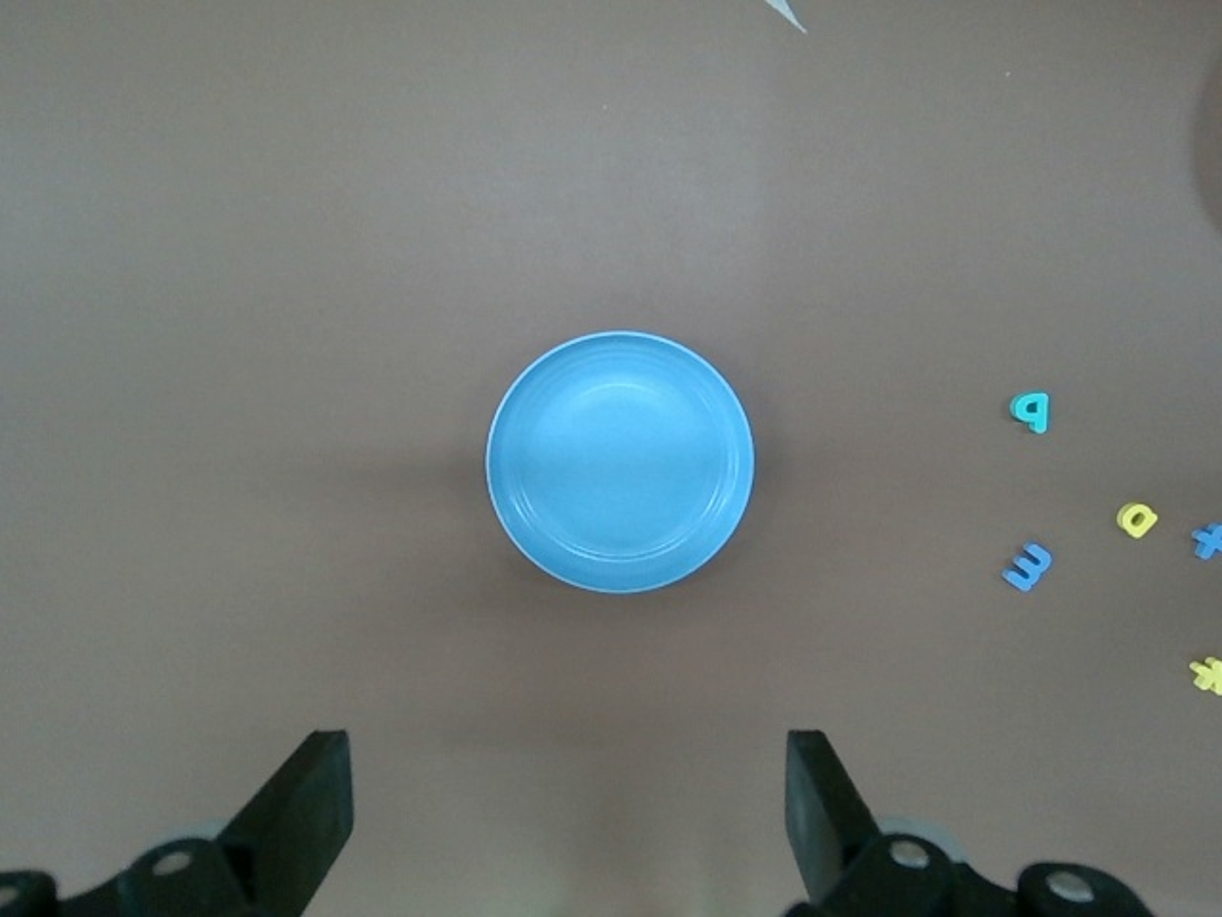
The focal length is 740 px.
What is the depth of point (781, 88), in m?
0.521
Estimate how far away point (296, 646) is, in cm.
59.8
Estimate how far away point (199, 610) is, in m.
0.590
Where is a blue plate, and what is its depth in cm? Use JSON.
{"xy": [621, 457], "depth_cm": 56.4}
